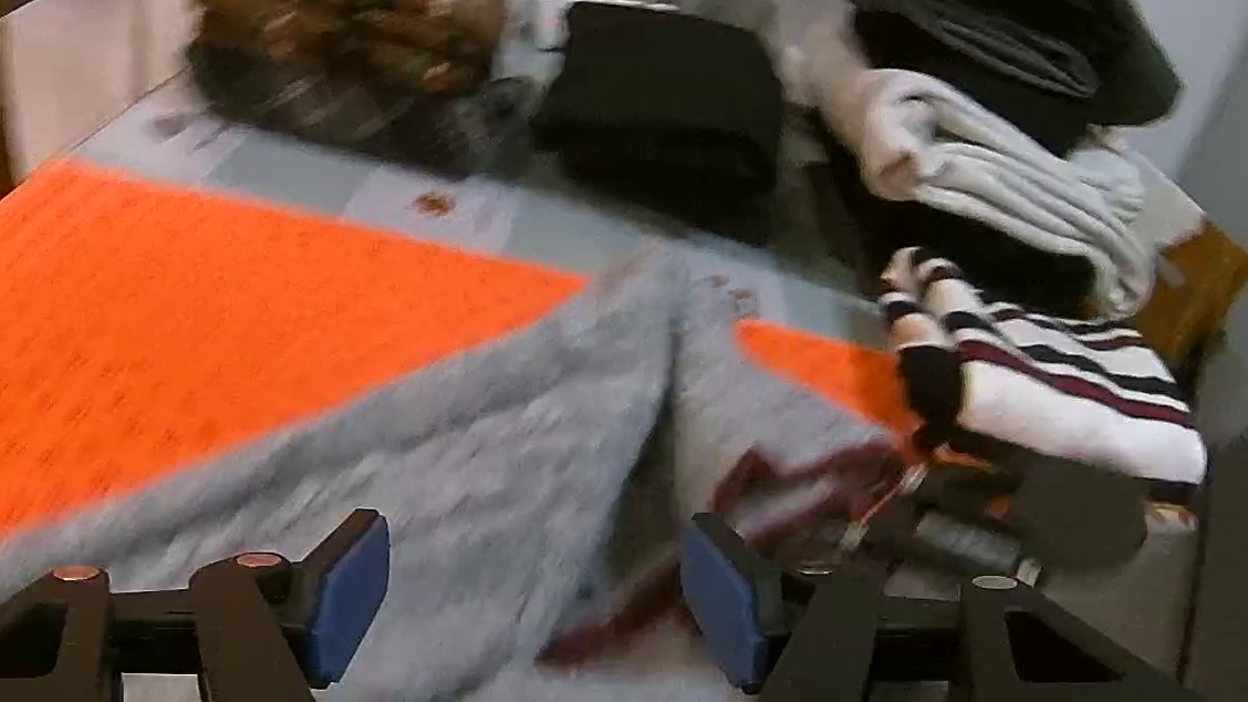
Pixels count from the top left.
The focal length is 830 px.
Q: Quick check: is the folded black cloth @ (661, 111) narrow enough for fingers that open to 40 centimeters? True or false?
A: True.
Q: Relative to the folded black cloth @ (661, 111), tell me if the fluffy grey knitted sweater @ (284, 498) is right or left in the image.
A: Left.
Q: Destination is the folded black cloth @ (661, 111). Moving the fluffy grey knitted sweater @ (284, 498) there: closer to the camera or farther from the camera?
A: Farther.
